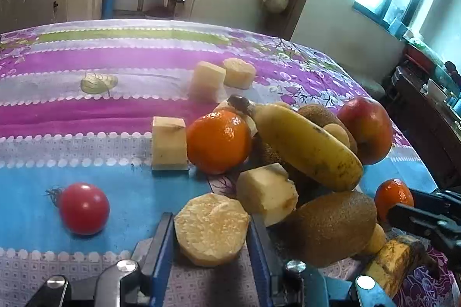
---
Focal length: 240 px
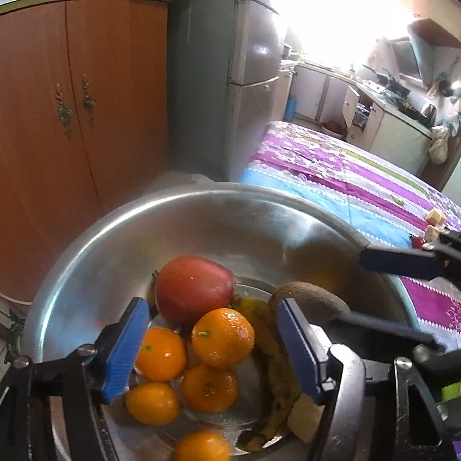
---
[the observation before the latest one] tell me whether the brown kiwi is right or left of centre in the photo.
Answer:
right
